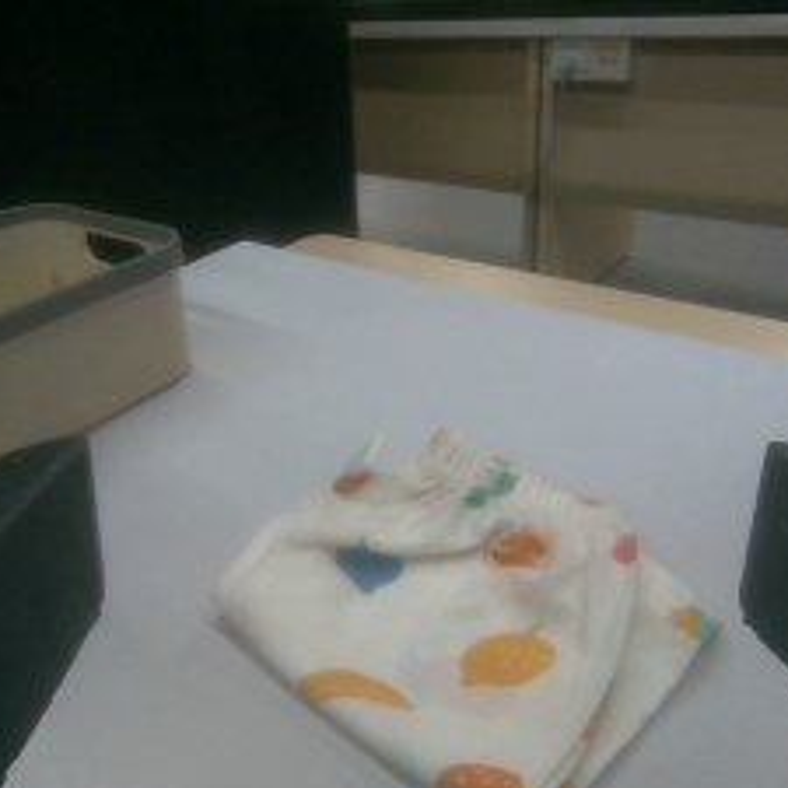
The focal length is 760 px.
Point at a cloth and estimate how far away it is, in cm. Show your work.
Pixel: (450, 597)
Edges: (326, 490), (627, 741)
Apparent size = √((627 − 326)² + (741 − 490)²) = 392 px
Actual size ≈ 15.7 cm
Distance from the camera = focal length × actual size / apparent size = 760 × 15.7 / 392 = 30.4 cm
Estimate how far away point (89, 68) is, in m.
1.026
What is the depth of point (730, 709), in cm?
25.6
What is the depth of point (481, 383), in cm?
45.7
